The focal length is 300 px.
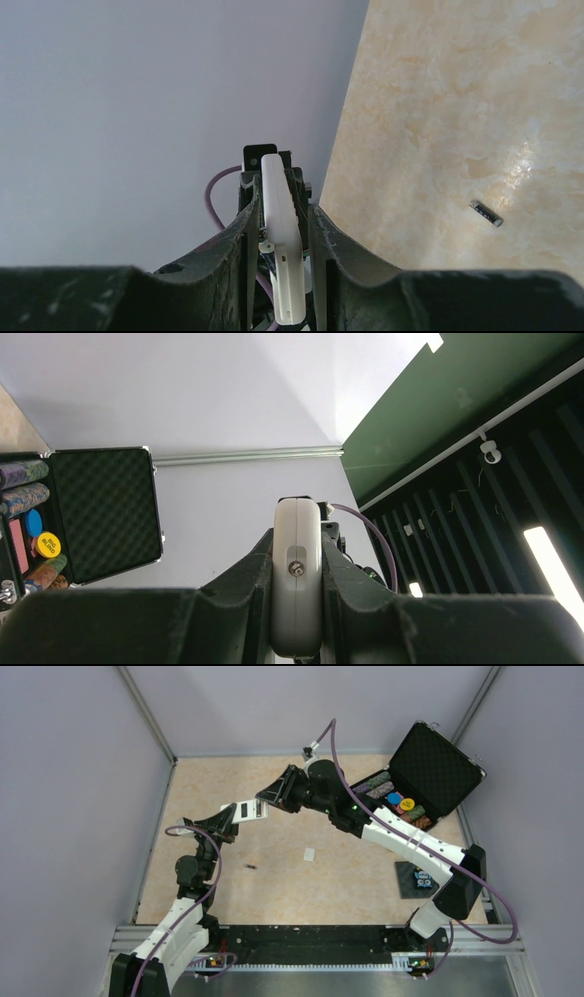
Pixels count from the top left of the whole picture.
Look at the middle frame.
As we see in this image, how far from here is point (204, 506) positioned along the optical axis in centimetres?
97.2

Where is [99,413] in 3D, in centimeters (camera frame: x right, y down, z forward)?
(-48.5, -20.9, 72.4)

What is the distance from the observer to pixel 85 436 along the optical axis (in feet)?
2.585

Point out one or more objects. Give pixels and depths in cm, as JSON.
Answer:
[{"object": "remote", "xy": [296, 595], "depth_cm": 9.1}]

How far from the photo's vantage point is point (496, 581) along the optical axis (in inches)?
74.04

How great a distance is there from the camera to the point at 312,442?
115.8cm

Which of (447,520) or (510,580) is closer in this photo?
(510,580)

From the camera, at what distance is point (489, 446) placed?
172.2 cm

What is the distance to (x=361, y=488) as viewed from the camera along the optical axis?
274.4 cm

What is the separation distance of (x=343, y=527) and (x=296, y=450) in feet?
1.126

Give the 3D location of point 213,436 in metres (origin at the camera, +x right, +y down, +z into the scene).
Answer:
(-0.265, -0.197, 0.949)

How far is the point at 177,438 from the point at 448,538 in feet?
6.555

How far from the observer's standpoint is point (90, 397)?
67.2 centimetres

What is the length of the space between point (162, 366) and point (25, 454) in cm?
30.7

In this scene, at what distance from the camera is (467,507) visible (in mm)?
2085

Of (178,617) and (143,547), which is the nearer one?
(178,617)

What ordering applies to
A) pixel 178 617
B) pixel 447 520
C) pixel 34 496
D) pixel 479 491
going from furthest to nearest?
pixel 447 520 > pixel 479 491 > pixel 34 496 > pixel 178 617

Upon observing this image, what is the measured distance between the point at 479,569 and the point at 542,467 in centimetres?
76.6
